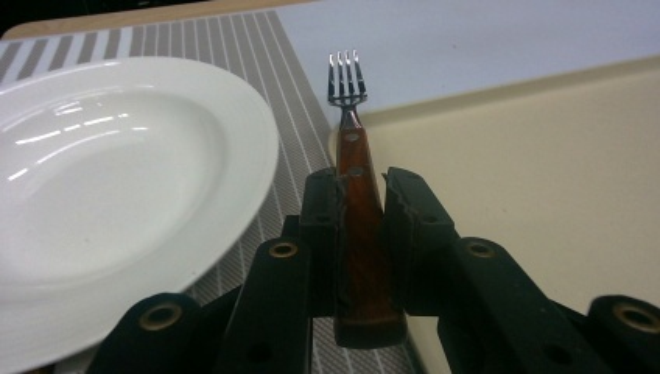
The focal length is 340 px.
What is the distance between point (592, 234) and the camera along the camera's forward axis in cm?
18.9

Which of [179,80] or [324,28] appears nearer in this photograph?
[179,80]

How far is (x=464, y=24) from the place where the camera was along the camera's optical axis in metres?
0.356

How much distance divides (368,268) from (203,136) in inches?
6.66

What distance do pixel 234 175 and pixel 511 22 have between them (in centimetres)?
34.7

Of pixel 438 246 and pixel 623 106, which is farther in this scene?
pixel 623 106

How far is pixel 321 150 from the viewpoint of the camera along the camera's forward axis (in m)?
0.234

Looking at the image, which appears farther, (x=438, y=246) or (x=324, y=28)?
(x=324, y=28)

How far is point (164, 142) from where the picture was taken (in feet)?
0.740

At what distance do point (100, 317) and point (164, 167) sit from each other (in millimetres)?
105

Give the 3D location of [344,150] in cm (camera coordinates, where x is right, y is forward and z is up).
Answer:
(0.6, 14.2, 1.6)

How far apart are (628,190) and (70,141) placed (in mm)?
361

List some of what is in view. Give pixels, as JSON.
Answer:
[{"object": "fork", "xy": [354, 194]}]

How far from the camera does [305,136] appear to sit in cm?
24.3

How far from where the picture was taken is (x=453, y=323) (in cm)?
6.8

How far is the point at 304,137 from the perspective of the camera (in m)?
0.242

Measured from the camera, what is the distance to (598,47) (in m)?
0.326

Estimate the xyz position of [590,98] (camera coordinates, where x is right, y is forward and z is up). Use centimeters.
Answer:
(20.9, 26.9, 7.1)
